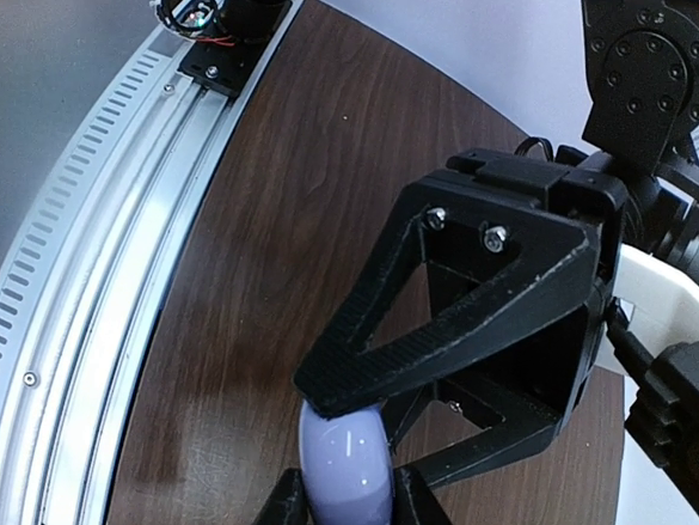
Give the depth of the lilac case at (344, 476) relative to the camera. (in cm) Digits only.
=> 7.6
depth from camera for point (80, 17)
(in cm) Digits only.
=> 30.3
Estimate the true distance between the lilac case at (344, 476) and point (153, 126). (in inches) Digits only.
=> 13.2
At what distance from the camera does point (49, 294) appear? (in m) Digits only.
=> 0.235
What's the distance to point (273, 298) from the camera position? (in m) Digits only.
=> 0.323
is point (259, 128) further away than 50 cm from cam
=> No
